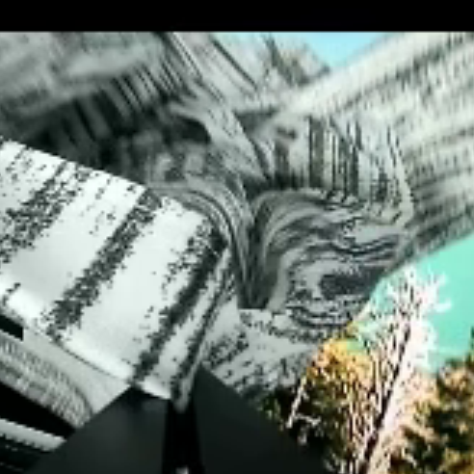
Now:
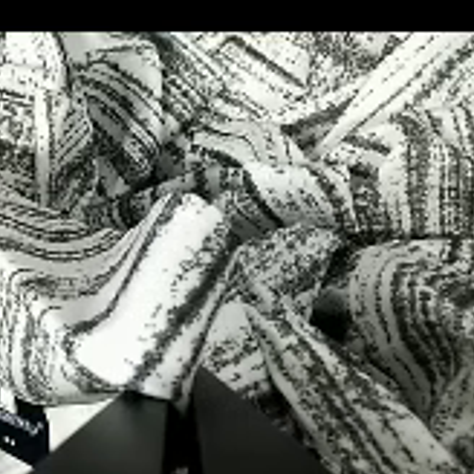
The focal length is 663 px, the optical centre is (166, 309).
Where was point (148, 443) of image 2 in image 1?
on the gripper
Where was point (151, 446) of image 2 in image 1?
on the gripper
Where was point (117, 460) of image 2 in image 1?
on the gripper
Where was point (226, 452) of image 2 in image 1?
on the gripper
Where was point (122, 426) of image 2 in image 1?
on the gripper
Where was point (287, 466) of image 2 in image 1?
on the gripper
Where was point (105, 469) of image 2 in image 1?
on the gripper
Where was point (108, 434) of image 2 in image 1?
on the gripper
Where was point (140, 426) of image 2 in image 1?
on the gripper
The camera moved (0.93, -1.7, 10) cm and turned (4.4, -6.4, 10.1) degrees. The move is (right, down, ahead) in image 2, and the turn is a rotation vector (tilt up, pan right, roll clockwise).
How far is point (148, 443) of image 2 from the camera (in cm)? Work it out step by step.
Same point in image 1: it moves with the camera, so can't triangulate
Depth ~ 11.6 cm
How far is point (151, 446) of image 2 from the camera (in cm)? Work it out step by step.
Same point in image 1: it moves with the camera, so can't triangulate
Depth ~ 11.5 cm
